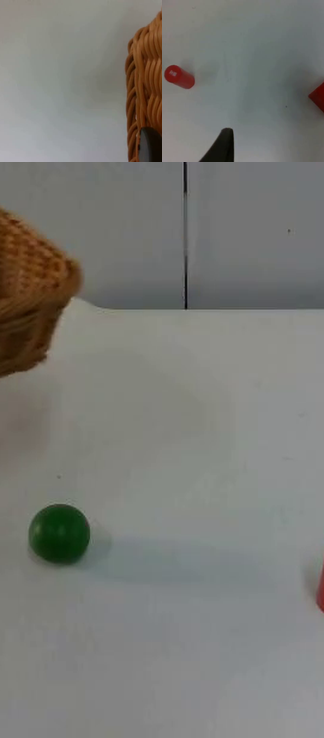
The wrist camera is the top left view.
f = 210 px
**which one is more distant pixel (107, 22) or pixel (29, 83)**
Pixel (107, 22).

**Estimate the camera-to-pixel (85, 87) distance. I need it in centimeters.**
28.4cm.

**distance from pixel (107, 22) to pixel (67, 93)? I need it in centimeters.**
12.0cm.

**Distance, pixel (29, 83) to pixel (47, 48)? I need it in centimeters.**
4.9cm.

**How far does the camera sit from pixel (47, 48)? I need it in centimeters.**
26.0cm.

